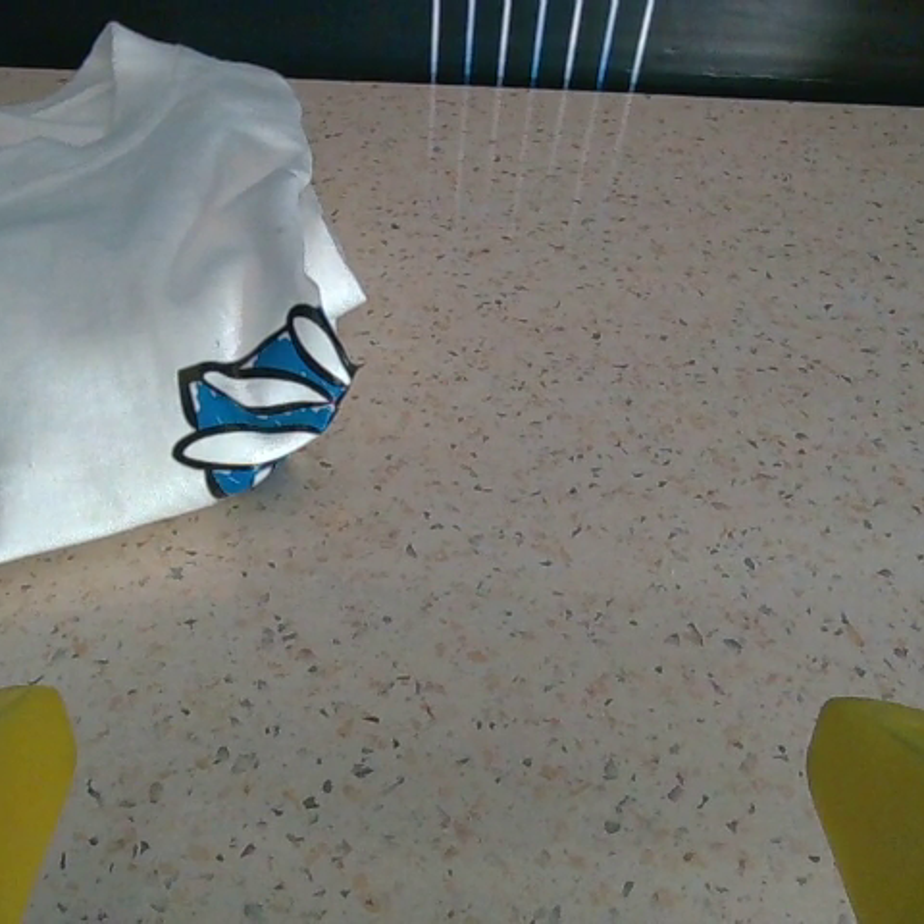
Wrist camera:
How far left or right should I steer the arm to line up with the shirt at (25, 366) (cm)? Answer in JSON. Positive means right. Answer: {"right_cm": -9.6}
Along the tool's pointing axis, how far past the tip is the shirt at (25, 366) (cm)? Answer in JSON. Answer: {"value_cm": 9.5}
